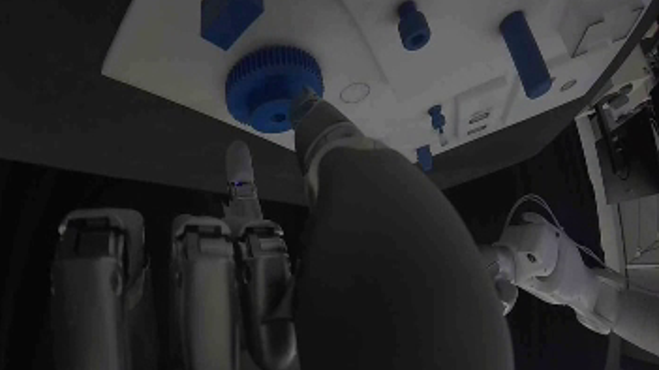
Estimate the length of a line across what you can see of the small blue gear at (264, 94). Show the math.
Actual size ≈ 5.3 cm
Endpoints: (240, 120), (304, 52)
Apparent size = √((304 − 240)² + (120 − 52)²) = 93 px
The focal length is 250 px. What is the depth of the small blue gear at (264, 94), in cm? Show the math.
Depth = focal length × actual size ÷ apparent size = 250 × 5.3 ÷ 93 = 14.2 cm
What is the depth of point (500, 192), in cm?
115.5
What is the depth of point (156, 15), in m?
0.091
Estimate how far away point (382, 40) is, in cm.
11.3
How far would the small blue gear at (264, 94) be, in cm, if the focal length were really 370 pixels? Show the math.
Depth = focal length × actual size ÷ apparent size = 370 × 5.3 ÷ 93 = 21.1 cm
